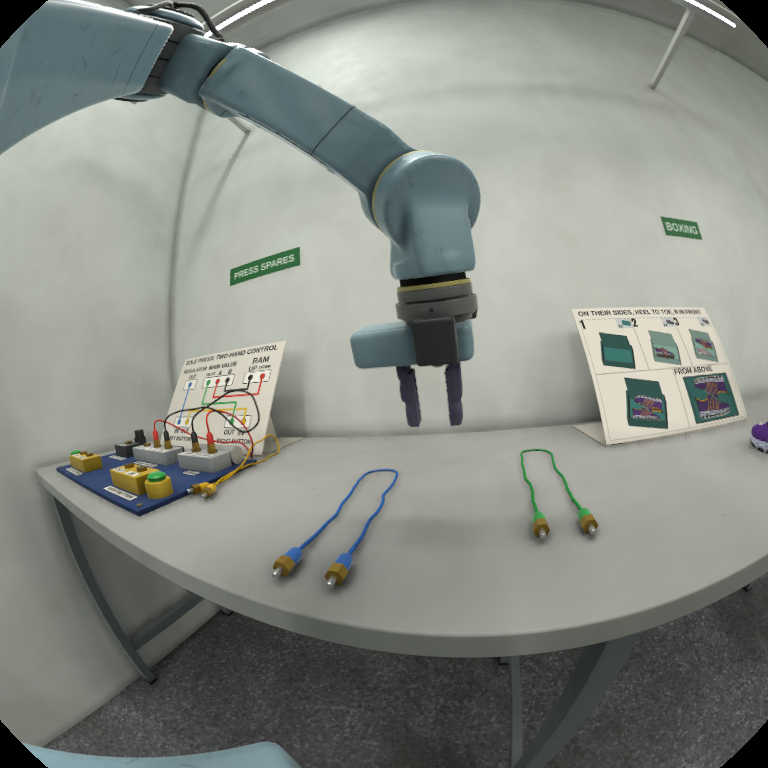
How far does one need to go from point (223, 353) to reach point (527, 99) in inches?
49.16

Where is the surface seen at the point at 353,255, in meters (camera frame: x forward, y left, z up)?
(0.775, 0.082, 0.345)

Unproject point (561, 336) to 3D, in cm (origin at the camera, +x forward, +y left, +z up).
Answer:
(65.3, -42.9, 11.5)

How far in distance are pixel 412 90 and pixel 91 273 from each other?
1.206 meters

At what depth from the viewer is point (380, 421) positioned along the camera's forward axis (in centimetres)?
78.4

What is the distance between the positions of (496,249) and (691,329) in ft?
1.750

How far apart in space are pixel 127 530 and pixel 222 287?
0.849 m

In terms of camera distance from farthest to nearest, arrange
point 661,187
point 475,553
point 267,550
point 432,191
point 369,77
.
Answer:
point 369,77, point 661,187, point 267,550, point 475,553, point 432,191

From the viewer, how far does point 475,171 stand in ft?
2.205

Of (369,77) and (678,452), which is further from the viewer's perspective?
(369,77)

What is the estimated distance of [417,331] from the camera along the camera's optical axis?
22.2cm

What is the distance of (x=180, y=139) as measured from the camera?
86.4cm

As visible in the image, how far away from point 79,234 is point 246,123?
2.589 feet

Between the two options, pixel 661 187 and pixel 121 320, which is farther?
pixel 121 320

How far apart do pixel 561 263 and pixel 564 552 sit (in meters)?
0.686

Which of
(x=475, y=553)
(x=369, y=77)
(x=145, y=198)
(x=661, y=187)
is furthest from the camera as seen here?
(x=145, y=198)

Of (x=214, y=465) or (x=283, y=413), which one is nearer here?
(x=214, y=465)

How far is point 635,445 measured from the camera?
15.99 inches

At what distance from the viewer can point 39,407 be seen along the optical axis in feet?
1.502

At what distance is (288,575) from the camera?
0.709ft

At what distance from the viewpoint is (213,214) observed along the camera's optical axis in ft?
2.972

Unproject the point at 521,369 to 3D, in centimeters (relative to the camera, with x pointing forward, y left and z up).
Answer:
(68.5, -32.9, 3.5)

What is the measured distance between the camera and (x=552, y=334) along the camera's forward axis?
0.659 meters
